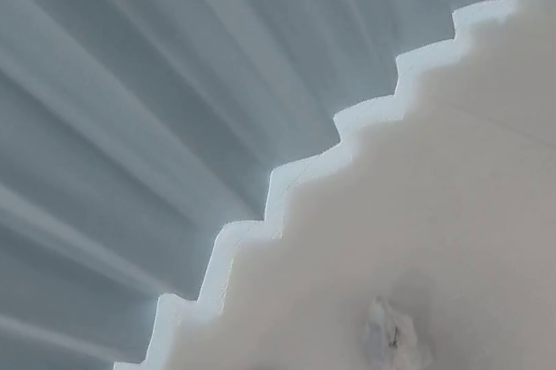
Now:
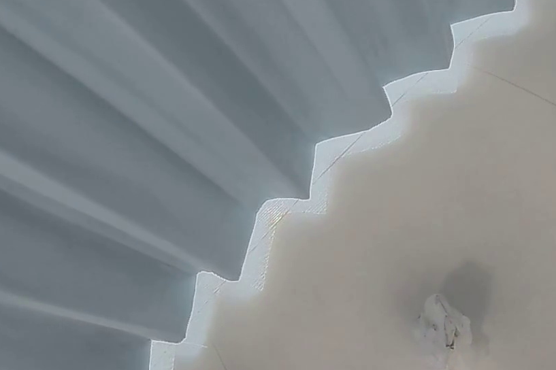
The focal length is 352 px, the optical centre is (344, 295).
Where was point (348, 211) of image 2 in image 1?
[302, 231]
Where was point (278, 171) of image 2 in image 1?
[235, 197]
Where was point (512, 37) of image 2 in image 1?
[454, 64]
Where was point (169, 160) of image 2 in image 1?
[130, 183]
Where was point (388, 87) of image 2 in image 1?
[337, 116]
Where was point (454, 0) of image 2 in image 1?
[397, 33]
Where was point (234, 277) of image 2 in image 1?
[193, 298]
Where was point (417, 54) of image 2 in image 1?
[363, 85]
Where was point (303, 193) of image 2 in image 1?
[258, 216]
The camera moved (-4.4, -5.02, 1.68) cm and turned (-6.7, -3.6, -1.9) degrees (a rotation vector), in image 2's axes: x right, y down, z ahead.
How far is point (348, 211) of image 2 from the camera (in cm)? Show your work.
Match in image 1: (302, 231)
Lens distortion: small
With the camera's turn undone = (302, 231) rotated by (6.7, 3.6, 1.9) degrees = (326, 187)
Shift in y = 187 - 211 = -24 px
Pixels from centre = 187 - 295 = -108 px
Depth = (focal length * move down - pixels from centre * move ahead) / shift = (352 * (-5.02) - (-108) * 1.68) / (-24) = (-1767.04 - (-181.44)) / (-24) = -1585.6 / (-24) = 66.1 cm
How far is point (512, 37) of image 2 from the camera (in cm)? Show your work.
Match in image 1: (454, 64)
Lens distortion: too large to triangulate
Estimated depth ~ 60.9 cm
